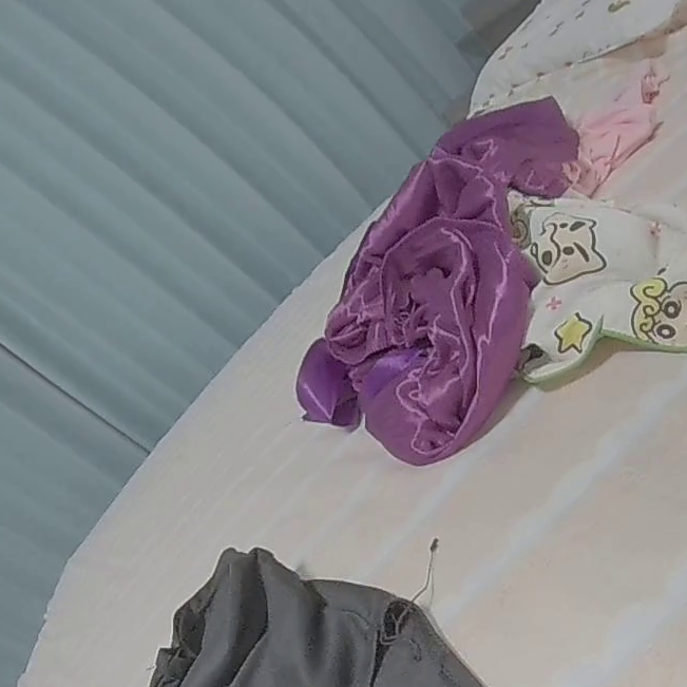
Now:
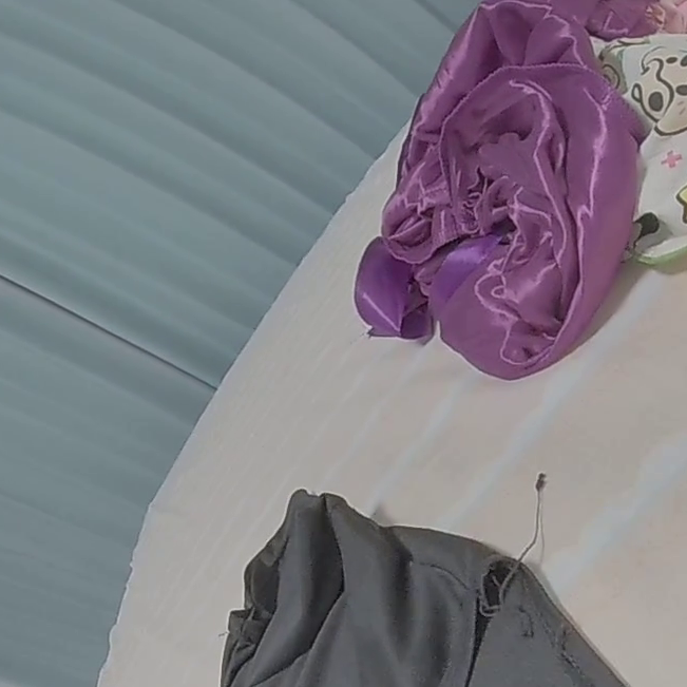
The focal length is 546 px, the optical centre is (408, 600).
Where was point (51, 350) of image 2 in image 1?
out of view
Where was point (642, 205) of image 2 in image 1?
[528, 337]
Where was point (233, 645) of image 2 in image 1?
[159, 680]
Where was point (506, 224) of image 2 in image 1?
[425, 341]
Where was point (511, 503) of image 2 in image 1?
[410, 561]
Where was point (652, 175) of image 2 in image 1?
[538, 315]
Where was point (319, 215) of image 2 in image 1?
[264, 301]
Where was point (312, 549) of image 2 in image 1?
[240, 595]
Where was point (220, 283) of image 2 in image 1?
[163, 352]
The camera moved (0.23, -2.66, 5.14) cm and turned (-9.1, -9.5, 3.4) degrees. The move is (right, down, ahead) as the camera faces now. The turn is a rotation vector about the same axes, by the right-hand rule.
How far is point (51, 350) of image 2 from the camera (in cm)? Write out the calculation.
Match in image 1: out of view, so can't triangulate
Depth ≈ 134.1 cm
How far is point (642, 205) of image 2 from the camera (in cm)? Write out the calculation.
Match in image 1: (528, 337)
Lens distortion: too large to triangulate
Depth ≈ 18.2 cm
